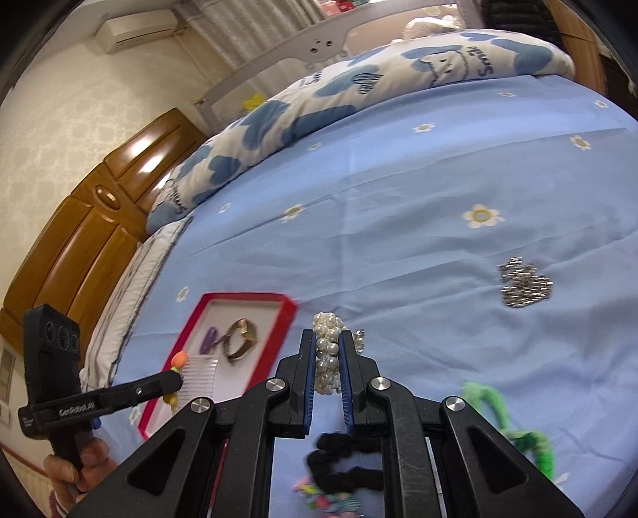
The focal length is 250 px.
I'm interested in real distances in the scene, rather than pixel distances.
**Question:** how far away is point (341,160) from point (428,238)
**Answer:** 32.2 centimeters

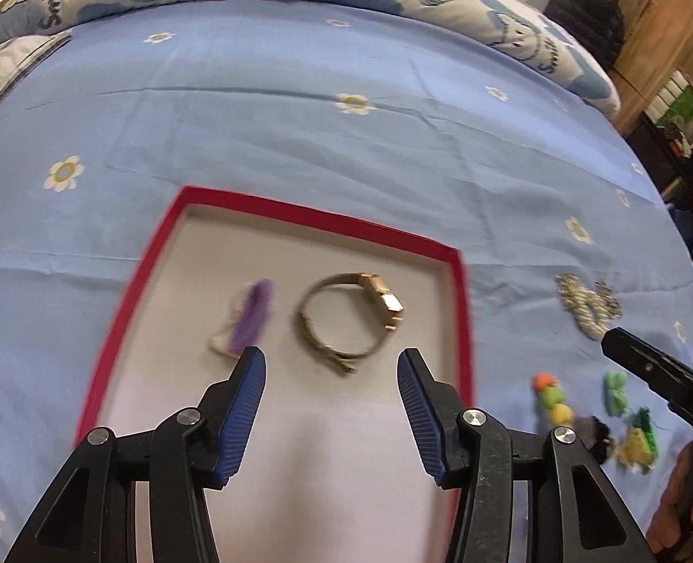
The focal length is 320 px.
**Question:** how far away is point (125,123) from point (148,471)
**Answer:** 33.0 centimeters

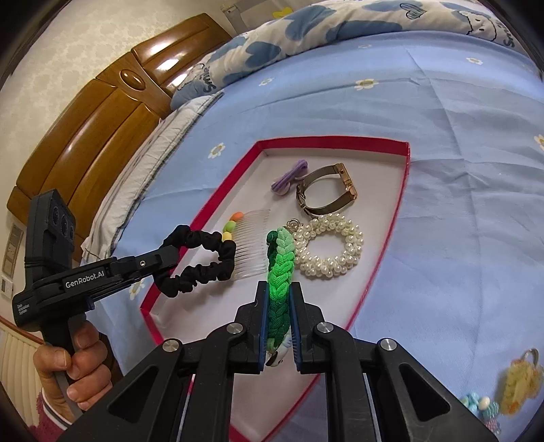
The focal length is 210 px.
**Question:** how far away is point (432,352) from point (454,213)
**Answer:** 11.3 centimeters

